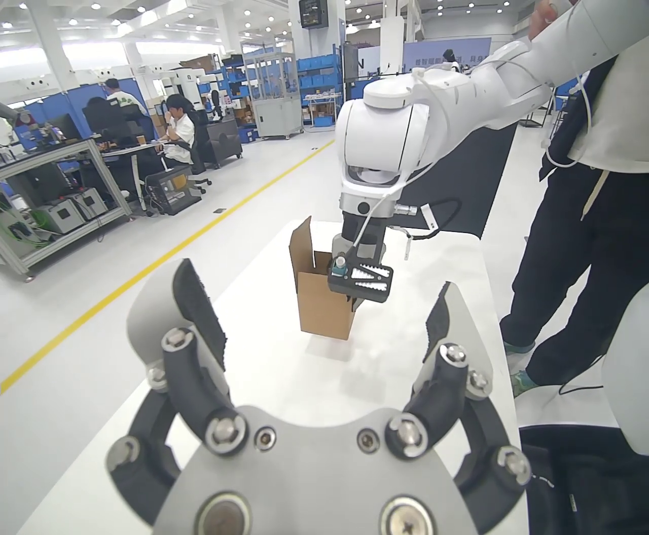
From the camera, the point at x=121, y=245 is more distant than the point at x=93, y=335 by 0.84m.
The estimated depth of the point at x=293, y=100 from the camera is 5.55m.
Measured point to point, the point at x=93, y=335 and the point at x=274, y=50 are 6.58m apart.
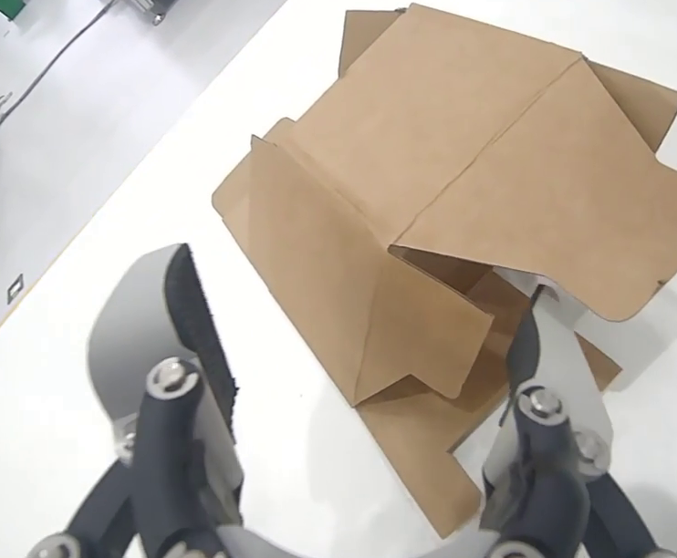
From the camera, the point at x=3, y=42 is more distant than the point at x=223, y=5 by 2.77m.
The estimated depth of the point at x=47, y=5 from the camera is 4.45m.
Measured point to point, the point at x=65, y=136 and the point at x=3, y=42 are 3.76m apart.
